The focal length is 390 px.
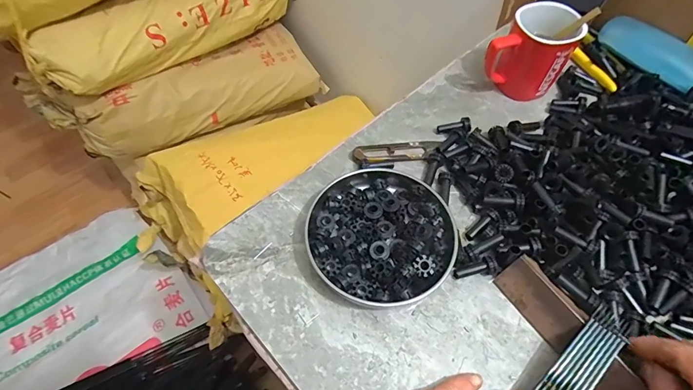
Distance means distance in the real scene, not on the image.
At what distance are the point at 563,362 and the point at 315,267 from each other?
22.0 cm

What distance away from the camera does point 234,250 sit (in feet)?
1.26

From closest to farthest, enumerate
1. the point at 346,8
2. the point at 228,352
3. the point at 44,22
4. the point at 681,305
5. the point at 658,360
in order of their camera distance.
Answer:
the point at 658,360 → the point at 681,305 → the point at 44,22 → the point at 228,352 → the point at 346,8

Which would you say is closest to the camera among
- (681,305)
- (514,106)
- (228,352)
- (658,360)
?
(658,360)

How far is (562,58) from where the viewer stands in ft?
1.47

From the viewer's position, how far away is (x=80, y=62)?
2.562 feet

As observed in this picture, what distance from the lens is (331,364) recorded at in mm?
329

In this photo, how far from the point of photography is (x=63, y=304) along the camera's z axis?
3.901 ft

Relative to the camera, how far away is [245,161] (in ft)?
3.22

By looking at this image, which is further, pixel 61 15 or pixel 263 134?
pixel 263 134

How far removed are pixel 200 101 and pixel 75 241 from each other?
0.72 meters

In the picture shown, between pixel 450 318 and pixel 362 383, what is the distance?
9.7cm

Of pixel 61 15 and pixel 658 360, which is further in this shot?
pixel 61 15

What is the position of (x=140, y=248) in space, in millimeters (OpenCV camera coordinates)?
(-642, 168, 1208)

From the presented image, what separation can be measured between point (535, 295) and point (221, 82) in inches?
36.33

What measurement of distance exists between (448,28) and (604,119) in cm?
111.8

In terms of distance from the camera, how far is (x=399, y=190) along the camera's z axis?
407 millimetres

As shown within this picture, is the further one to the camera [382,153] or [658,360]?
[382,153]

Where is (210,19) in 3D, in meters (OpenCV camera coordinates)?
(-0.330, -0.426, 0.939)

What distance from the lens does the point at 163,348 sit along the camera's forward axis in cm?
110.2

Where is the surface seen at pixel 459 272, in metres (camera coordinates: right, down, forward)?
(0.107, 0.073, 0.365)

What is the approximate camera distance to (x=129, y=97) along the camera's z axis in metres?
0.92

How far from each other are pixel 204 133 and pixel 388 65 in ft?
2.53
